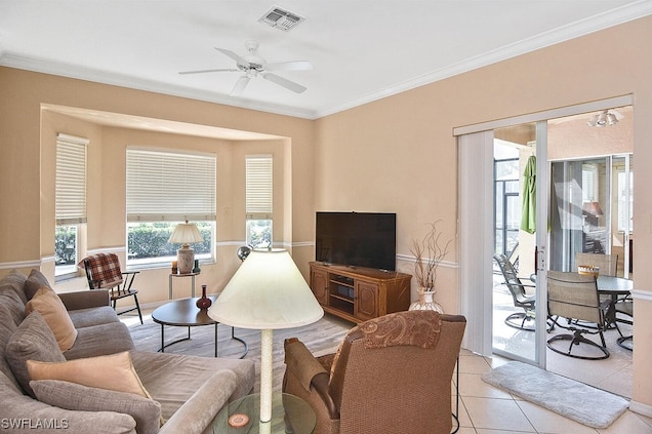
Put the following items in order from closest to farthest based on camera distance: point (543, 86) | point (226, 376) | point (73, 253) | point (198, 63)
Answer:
point (226, 376)
point (543, 86)
point (198, 63)
point (73, 253)

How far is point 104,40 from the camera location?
322 centimetres

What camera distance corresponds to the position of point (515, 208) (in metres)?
3.55

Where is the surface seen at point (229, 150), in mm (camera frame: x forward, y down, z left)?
(6025, -1109, 1611)

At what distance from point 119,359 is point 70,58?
3487 mm

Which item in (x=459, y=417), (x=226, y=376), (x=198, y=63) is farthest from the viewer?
(x=198, y=63)

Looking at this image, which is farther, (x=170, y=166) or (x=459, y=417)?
(x=170, y=166)

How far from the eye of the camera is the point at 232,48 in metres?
3.37

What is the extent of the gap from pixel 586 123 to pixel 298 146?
12.0 feet

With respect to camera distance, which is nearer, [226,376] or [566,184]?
[226,376]

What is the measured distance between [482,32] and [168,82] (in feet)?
11.2

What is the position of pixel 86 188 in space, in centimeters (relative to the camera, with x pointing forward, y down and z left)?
(484, -38, 320)

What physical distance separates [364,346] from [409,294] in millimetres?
2692

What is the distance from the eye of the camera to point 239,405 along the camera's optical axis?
1.82m

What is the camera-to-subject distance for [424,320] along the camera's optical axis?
179 centimetres

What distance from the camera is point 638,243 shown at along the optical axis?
2654 millimetres

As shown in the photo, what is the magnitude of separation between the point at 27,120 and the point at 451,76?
436 cm

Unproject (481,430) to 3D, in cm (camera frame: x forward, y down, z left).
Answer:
(244, 144, -105)

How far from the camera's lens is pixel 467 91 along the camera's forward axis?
3662mm

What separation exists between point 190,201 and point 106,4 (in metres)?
3.38

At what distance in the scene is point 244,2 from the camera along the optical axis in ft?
8.57

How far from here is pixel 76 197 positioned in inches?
186

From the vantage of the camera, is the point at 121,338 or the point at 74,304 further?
the point at 74,304
